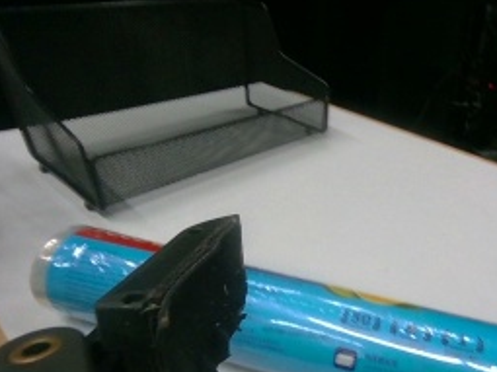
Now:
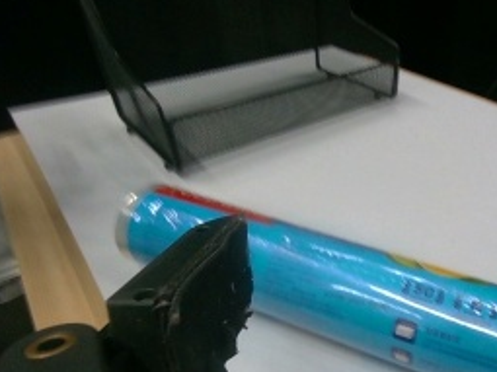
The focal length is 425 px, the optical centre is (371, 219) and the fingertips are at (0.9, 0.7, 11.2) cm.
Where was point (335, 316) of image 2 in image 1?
[275, 351]
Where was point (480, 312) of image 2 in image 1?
[415, 336]
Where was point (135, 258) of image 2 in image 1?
[54, 306]
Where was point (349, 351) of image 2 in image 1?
out of view
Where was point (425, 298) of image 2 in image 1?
[363, 327]
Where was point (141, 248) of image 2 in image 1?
[62, 295]
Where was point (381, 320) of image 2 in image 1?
[321, 351]
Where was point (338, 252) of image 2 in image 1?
[276, 286]
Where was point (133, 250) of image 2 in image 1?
[52, 297]
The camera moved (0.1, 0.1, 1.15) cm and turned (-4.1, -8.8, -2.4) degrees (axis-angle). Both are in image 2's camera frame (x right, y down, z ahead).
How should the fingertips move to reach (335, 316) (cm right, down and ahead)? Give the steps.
Match in image 1: (275, 351)
Lens distortion: small
Corrected for the turn = (275, 351) rotated by (4.1, 8.8, 2.4) degrees = (338, 313)
Disparity in x = 338 - 335 = 3 px, too small to triangulate
Depth by eye: about 23.2 cm
Right of the camera = (x - centre x) * depth / focal length = (335 - 371) * 23.2 / 425 = -2.0 cm
Down from the camera = (y - centre y) * depth / focal length = (316 - 219) * 23.2 / 425 = 5.3 cm
Offset = (right, down, depth) - fingertips = (-2.0, 5.3, 23.2) - (0.9, 0.7, 11.2) = (-2.9, 4.6, 12.0) cm
Between the fingers? no
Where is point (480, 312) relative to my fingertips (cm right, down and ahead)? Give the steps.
Match in image 1: (415, 336)
Lens distortion: small
Corrected for the turn = (415, 336) rotated by (4.1, 8.8, 2.4) degrees = (477, 310)
Disparity in x = 477 - 480 = -3 px, too small to triangulate
Depth by eye: about 21.0 cm
Right of the camera = (x - centre x) * depth / focal length = (480 - 371) * 21.0 / 425 = 5.4 cm
Down from the camera = (y - centre y) * depth / focal length = (312 - 219) * 21.0 / 425 = 4.6 cm
Offset = (right, down, depth) - fingertips = (5.4, 4.6, 21.0) - (0.9, 0.7, 11.2) = (4.5, 3.9, 9.8) cm
Between the fingers? no
